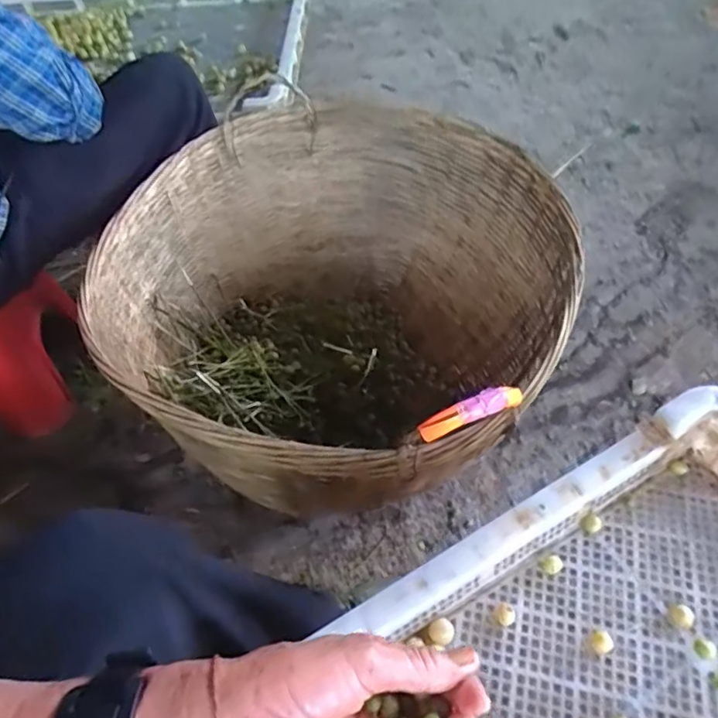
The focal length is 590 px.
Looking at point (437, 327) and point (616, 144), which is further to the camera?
point (616, 144)

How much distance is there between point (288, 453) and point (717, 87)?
180.2 cm

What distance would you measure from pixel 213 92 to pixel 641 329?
0.892 metres

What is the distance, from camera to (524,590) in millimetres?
446

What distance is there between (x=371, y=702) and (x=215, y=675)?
8.2 centimetres

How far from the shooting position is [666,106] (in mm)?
1623

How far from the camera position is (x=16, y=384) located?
0.876 m

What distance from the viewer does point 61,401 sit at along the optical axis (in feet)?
3.055

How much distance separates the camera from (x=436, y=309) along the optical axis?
1.048 metres

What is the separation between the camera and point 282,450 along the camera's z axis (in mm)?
556

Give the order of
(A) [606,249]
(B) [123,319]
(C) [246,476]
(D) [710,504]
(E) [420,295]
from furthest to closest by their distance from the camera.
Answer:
(A) [606,249] → (E) [420,295] → (B) [123,319] → (C) [246,476] → (D) [710,504]

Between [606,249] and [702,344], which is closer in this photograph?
[702,344]

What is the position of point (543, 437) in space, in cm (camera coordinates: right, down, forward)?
(29.8, 12.7, 96.0)

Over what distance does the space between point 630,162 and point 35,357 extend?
140.4cm

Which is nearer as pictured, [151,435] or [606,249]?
[151,435]

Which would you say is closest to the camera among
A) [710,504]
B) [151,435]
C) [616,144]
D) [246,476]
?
[710,504]

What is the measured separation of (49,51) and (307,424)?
514 millimetres

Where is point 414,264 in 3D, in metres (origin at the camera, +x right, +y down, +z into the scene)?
(0.099, -0.169, 1.066)

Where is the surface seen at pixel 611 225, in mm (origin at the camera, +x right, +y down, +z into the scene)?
(551, -291, 1295)

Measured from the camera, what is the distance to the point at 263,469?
603 millimetres

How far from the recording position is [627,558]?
45.9 cm

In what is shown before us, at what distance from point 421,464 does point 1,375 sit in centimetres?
65.4

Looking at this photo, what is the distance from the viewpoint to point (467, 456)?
23.83 inches
